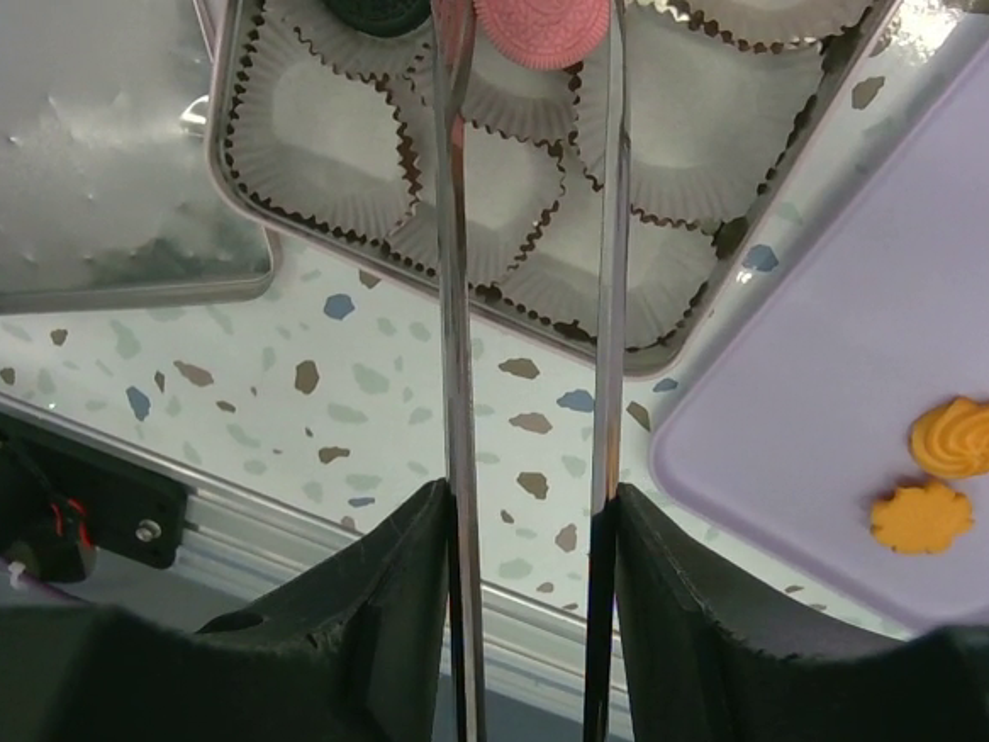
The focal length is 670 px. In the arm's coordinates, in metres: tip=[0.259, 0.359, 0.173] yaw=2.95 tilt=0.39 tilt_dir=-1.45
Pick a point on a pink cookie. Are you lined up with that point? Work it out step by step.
Pink cookie: at (545, 34)
Spot straight below the gripper: (578, 292)
Error right in the image: about -0.009 m
Error up in the image: about 0.093 m
Image right, in the arm's axes = (cos(yaw), sin(yaw)) = (cos(2.95), sin(2.95)) = (-0.982, 0.190)
Image up, in the arm's axes = (-sin(yaw), cos(yaw)) = (-0.190, -0.982)
Move = error right * image right + error up * image up = -0.009 * (-0.982, 0.190) + 0.093 * (-0.190, -0.982) = (-0.009, -0.093) m
Goal = tip + move = (0.259, 0.359) + (-0.009, -0.093) = (0.250, 0.266) m
Distance to move = sqrt((-0.009)^2 + (-0.093)^2) = 0.093 m
Lined up (within 0.02 m)? 0.093 >= 0.02, so no
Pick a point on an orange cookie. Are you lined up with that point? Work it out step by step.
Orange cookie: at (959, 440)
Spot straight below the gripper: (578, 292)
Error right in the image: about 0.171 m
Error up in the image: about -0.063 m
Image right, in the arm's axes = (cos(yaw), sin(yaw)) = (cos(2.95), sin(2.95)) = (-0.982, 0.190)
Image up, in the arm's axes = (-sin(yaw), cos(yaw)) = (-0.190, -0.982)
Move = error right * image right + error up * image up = 0.171 * (-0.982, 0.190) + (-0.063) * (-0.190, -0.982) = (-0.156, 0.094) m
Goal = tip + move = (0.259, 0.359) + (-0.156, 0.094) = (0.103, 0.453) m
Distance to move = sqrt((-0.156)^2 + 0.094^2) = 0.182 m
Lined up (within 0.02 m)? 0.182 >= 0.02, so no
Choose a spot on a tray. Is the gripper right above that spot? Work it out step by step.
Tray: at (928, 297)
Spot straight below the gripper: (578, 292)
Error right in the image: about 0.144 m
Error up in the image: about 0.000 m
Image right, in the arm's axes = (cos(yaw), sin(yaw)) = (cos(2.95), sin(2.95)) = (-0.982, 0.190)
Image up, in the arm's axes = (-sin(yaw), cos(yaw)) = (-0.190, -0.982)
Move = error right * image right + error up * image up = 0.144 * (-0.982, 0.190) + 0.000 * (-0.190, -0.982) = (-0.141, 0.027) m
Goal = tip + move = (0.259, 0.359) + (-0.141, 0.027) = (0.118, 0.386) m
Distance to move = sqrt((-0.141)^2 + 0.027^2) = 0.144 m
Lined up (within 0.02 m)? 0.144 >= 0.02, so no
